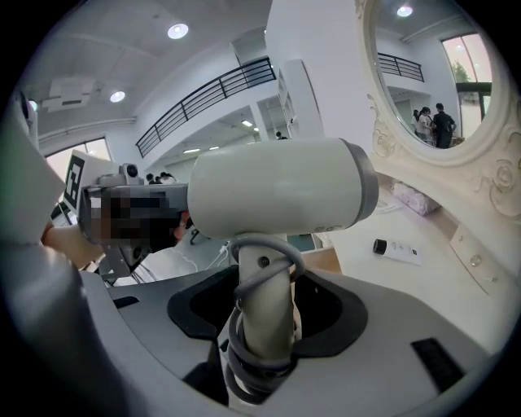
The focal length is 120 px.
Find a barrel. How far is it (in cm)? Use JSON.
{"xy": [277, 190], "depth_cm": 7.0}
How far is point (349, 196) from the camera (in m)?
0.067
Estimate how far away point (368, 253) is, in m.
0.223
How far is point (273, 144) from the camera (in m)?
0.078
